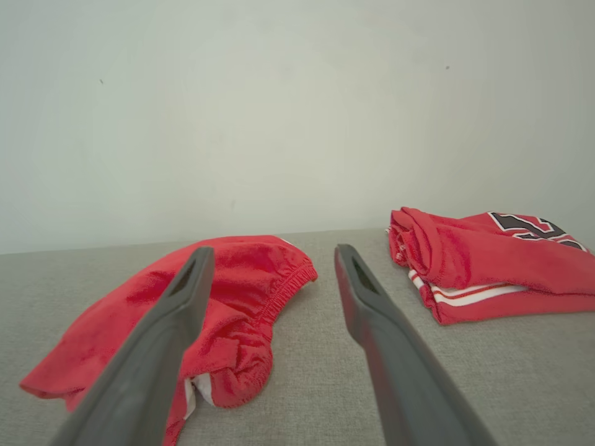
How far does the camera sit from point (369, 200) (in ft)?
1.905

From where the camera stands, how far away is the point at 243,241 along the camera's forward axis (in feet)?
0.903

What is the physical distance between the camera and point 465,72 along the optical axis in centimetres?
49.4

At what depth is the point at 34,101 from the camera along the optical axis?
0.528 metres

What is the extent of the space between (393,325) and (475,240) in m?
0.281

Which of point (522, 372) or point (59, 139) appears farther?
point (59, 139)

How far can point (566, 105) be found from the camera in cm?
50.4

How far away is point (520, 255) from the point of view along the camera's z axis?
28.8 centimetres

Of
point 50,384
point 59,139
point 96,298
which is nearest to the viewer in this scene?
point 50,384

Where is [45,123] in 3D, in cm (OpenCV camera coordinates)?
(-46.5, -18.5, 54.2)

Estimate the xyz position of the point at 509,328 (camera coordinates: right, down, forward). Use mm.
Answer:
(178, 89, 251)

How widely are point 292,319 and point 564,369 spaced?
0.692 ft

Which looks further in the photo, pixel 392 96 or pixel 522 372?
pixel 392 96

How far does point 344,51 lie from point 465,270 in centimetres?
37.8

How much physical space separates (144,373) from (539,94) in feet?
2.140

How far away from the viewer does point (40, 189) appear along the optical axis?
591mm

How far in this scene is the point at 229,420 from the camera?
0.636 feet

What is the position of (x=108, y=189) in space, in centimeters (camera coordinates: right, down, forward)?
(-37.4, -6.6, 58.7)

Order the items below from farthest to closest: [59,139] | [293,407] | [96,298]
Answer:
[59,139] → [96,298] → [293,407]

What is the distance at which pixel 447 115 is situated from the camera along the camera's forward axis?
0.520 m

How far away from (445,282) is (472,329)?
0.045m

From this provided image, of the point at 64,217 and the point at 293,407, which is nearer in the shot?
the point at 293,407

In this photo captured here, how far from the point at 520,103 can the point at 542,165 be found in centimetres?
11.9
